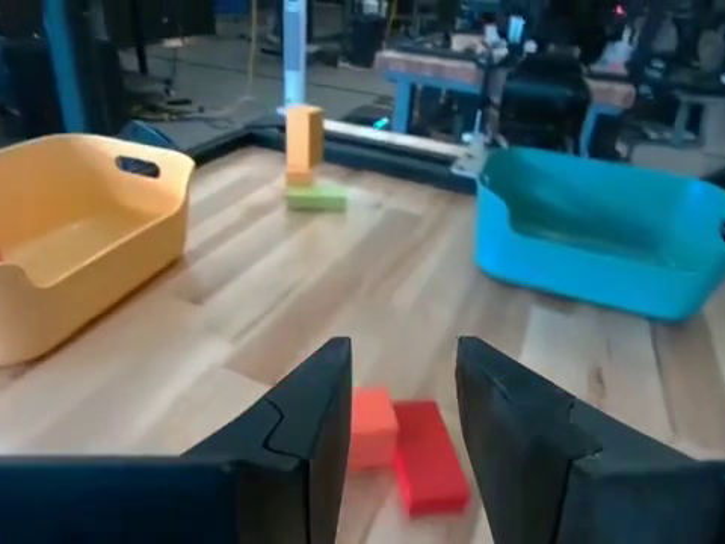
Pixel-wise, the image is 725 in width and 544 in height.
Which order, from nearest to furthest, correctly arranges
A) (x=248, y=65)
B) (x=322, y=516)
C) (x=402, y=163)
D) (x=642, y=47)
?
(x=322, y=516)
(x=402, y=163)
(x=642, y=47)
(x=248, y=65)

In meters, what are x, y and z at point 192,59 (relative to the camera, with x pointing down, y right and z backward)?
(-2.025, -1.621, -4.665)

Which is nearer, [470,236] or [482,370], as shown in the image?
[482,370]

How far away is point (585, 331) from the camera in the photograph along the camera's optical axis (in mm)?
368

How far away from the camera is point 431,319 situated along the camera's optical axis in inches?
14.45

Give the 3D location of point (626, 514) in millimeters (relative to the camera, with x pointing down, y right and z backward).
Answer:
(25, 27, -50)

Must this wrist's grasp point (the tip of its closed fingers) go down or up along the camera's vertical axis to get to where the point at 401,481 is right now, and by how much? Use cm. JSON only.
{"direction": "down", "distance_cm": 8.2}

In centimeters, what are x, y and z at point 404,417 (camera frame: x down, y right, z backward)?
(7.8, 2.2, -26.3)

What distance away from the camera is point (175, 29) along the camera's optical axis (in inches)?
160.16

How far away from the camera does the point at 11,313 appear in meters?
0.269

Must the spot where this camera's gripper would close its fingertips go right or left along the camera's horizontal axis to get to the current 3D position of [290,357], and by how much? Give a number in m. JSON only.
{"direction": "left", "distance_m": 0.057}

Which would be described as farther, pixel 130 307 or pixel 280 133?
pixel 280 133

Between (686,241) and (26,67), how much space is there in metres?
3.376

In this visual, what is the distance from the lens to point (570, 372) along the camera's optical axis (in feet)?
1.068

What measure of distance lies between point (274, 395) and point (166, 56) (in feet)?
16.872

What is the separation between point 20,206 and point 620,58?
183.2 cm

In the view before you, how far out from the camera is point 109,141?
41.7 cm

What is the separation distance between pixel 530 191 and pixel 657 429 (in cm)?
26.8

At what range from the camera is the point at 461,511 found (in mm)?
234

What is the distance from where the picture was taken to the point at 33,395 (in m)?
0.277

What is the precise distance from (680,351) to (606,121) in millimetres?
1251

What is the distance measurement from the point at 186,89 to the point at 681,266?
13.573ft

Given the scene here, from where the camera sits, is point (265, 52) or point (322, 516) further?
point (265, 52)

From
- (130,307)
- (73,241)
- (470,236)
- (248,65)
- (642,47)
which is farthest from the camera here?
(248,65)

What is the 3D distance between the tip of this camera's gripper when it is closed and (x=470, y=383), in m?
0.019

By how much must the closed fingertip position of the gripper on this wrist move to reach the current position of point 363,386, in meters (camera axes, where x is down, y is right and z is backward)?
(0.050, -0.010, -0.193)

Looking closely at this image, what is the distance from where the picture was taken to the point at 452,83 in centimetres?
154.4
